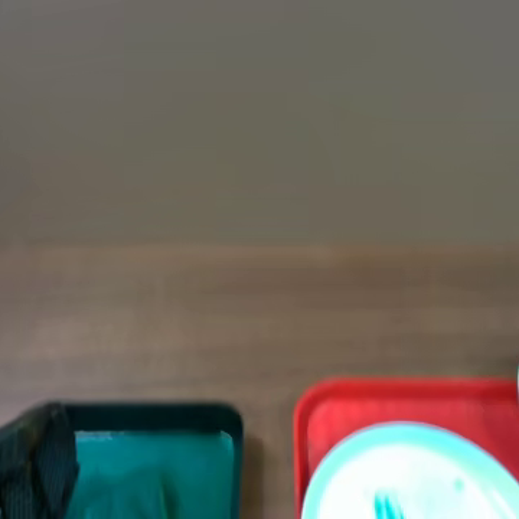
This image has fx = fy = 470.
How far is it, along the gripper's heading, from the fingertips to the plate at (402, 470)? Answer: 206 mm
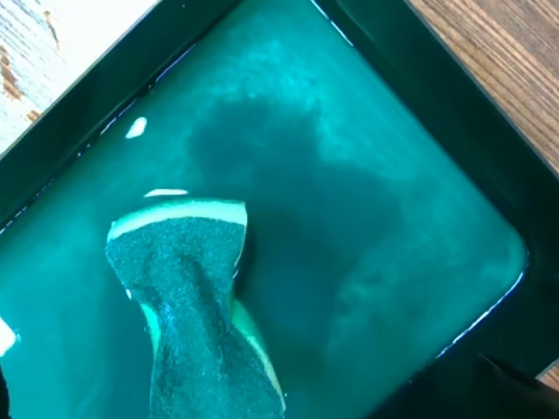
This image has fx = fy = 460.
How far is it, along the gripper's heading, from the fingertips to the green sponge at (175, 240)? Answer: 74 mm
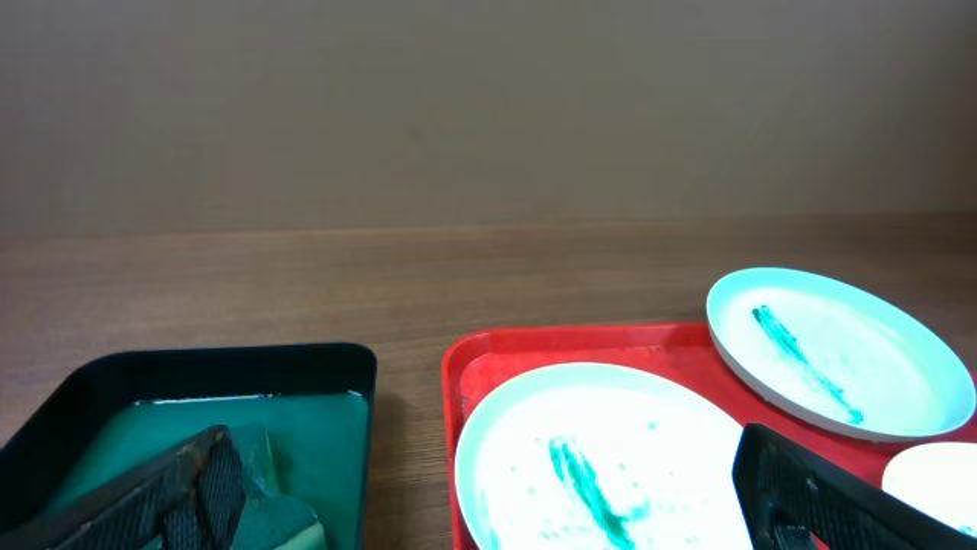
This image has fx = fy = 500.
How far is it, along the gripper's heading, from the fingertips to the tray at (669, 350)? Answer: 273 mm
